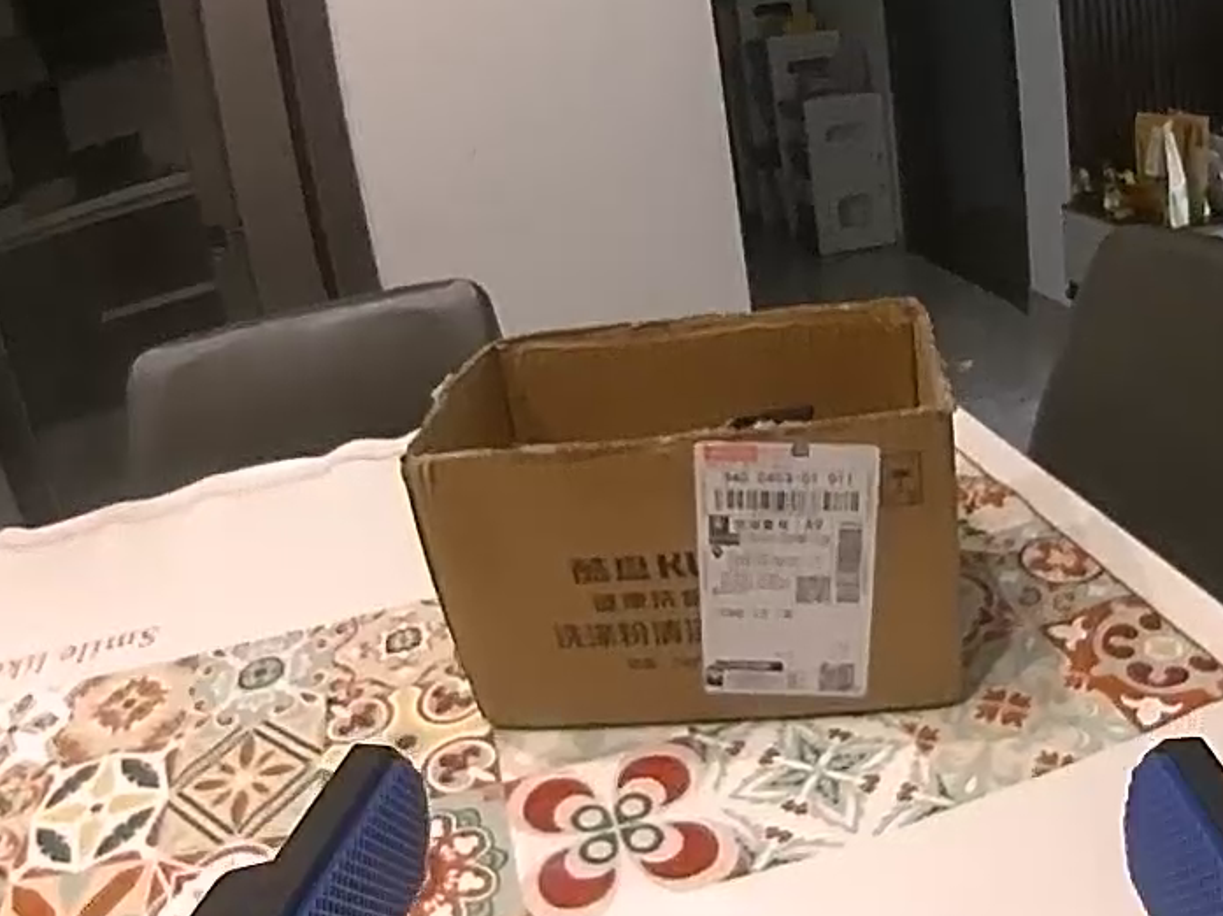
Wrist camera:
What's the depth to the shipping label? 44.7 cm
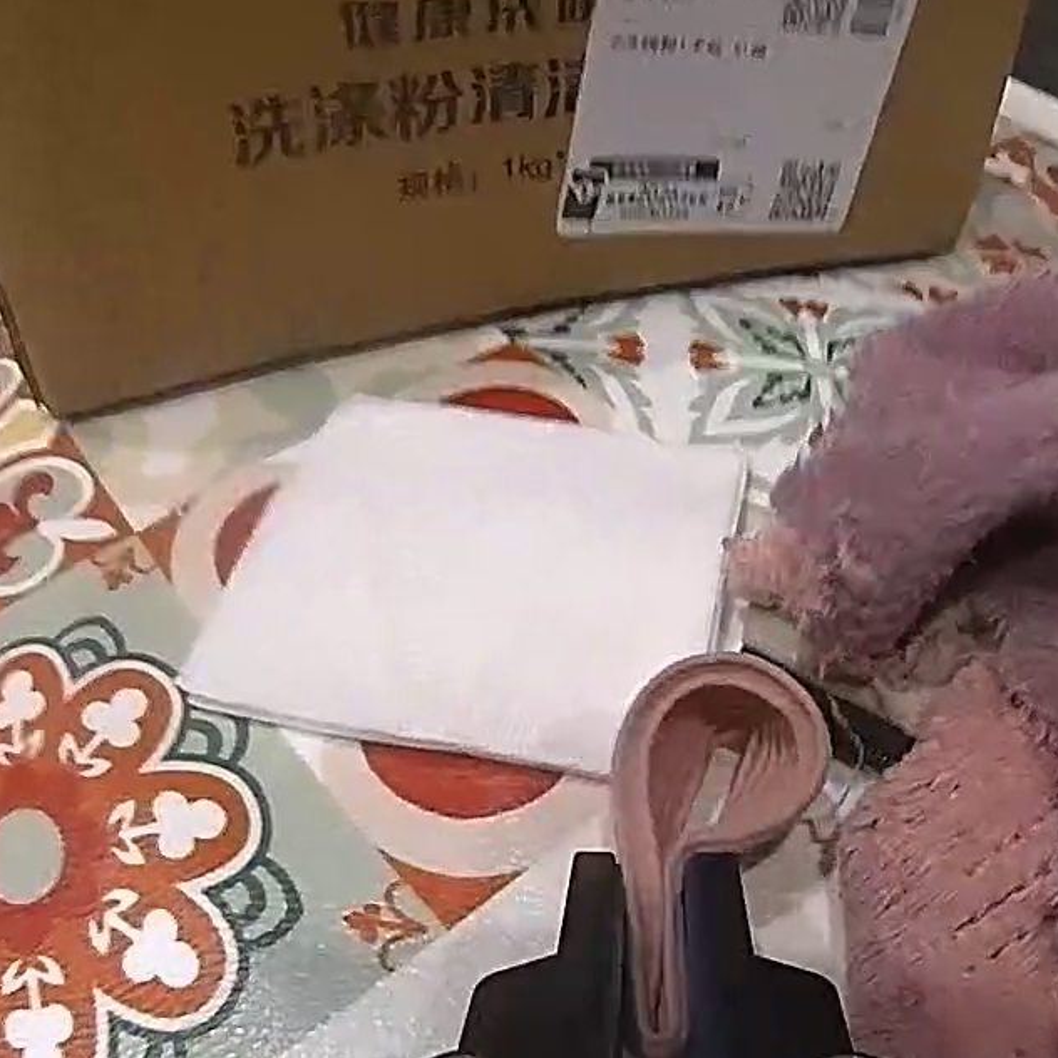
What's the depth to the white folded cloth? 16.6 cm
